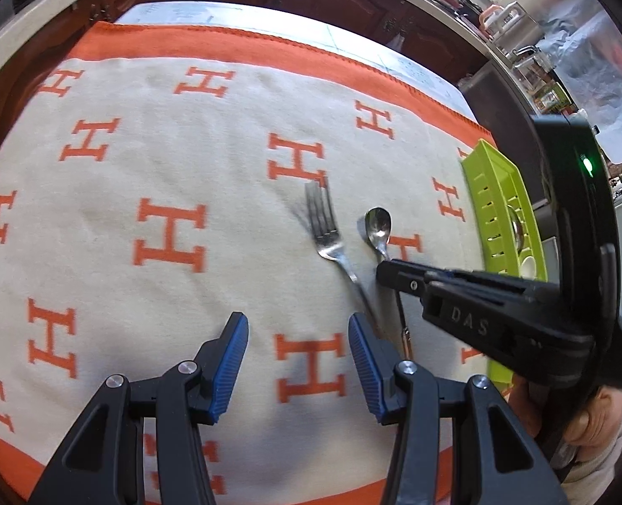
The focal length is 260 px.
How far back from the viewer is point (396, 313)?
0.581 feet

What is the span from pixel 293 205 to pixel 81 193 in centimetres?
14.9

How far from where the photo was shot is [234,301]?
5.50 inches

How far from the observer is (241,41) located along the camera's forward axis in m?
0.205

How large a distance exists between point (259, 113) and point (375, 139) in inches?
4.29

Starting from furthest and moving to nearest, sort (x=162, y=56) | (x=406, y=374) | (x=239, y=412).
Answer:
(x=162, y=56), (x=239, y=412), (x=406, y=374)

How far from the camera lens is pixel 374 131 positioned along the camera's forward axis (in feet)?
0.740

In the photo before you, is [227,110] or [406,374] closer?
[406,374]

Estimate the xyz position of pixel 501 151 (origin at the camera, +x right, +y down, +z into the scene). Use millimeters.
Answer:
(603, -312, 602)

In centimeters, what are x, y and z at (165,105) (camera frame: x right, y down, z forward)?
(-11.3, -11.5, 15.5)

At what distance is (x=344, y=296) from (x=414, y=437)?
0.397ft

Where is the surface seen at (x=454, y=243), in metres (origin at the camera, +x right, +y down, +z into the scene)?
(0.140, -0.009, 0.224)

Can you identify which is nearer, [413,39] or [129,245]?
[129,245]

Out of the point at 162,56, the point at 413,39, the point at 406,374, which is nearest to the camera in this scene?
the point at 406,374

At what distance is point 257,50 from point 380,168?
0.182m

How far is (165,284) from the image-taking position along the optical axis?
0.418 ft

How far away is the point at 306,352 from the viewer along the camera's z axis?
0.146 metres

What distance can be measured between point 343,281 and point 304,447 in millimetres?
113

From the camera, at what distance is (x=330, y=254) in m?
0.170

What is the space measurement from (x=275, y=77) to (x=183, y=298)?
8.18 inches

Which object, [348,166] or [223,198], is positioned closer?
[223,198]

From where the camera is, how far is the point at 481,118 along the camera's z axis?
65.6 cm

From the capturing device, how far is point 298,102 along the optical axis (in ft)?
0.661
